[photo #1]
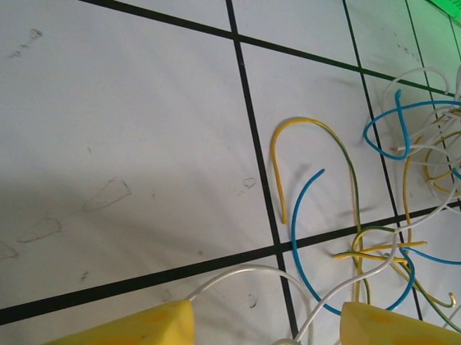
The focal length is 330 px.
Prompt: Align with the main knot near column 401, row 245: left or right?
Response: right

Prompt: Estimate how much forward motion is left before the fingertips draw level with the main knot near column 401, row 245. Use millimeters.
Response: 92

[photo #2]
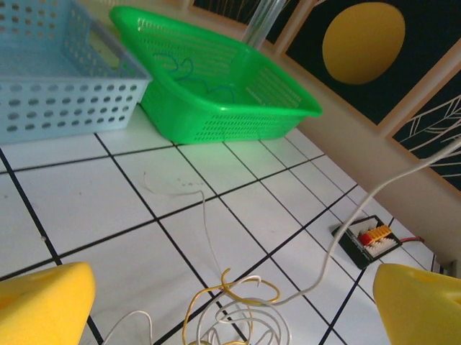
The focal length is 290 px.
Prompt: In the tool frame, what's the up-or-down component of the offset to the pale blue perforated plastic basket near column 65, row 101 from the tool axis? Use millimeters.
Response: up by 12

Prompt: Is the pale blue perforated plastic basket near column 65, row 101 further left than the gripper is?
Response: Yes.

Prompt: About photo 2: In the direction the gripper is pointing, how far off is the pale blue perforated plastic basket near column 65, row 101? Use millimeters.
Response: 215

